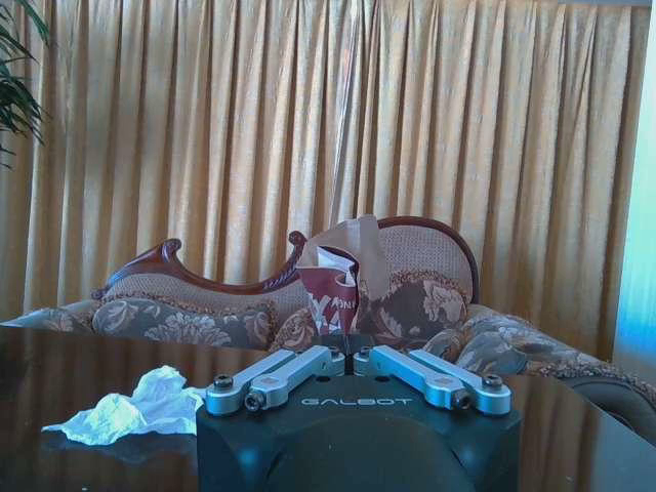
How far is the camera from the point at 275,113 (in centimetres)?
225.3

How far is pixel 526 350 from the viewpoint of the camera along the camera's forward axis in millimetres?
1065

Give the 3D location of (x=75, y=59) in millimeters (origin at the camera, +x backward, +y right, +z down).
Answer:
(-2264, -1422, -1074)

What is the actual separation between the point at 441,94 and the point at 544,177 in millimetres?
745

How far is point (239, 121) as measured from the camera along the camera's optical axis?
226.6 centimetres

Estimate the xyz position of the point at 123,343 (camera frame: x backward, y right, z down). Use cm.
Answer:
(-57.3, -28.9, 13.8)

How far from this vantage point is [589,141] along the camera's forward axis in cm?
224.7

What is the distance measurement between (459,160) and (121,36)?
2.044 m

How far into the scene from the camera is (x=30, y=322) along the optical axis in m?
1.360

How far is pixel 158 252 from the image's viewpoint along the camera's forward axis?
1.780 metres

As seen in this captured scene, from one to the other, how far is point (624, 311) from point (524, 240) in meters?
0.617

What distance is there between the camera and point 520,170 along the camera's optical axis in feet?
7.370

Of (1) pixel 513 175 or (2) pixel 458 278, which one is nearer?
(2) pixel 458 278

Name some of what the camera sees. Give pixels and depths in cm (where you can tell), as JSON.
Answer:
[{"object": "crumpled white paper", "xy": [134, 405], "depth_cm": 36.6}, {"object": "wrapper", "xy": [333, 288]}]

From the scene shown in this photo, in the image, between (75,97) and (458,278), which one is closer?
(458,278)

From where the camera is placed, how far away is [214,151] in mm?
2266

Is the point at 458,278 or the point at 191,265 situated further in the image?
the point at 191,265

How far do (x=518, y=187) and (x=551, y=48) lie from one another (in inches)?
31.40
